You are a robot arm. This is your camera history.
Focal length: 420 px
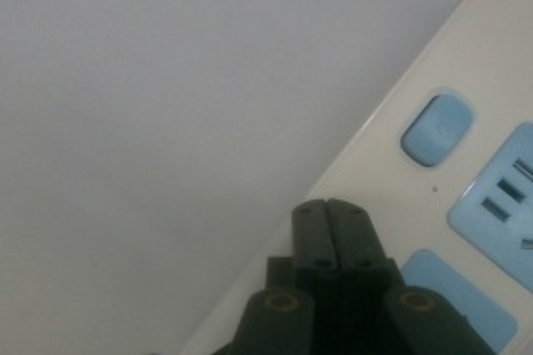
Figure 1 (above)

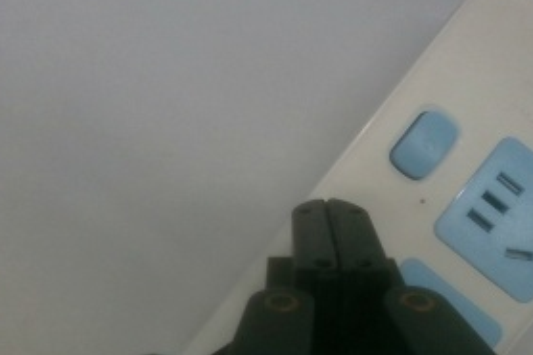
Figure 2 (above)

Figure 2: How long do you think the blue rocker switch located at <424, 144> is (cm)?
1.9 centimetres
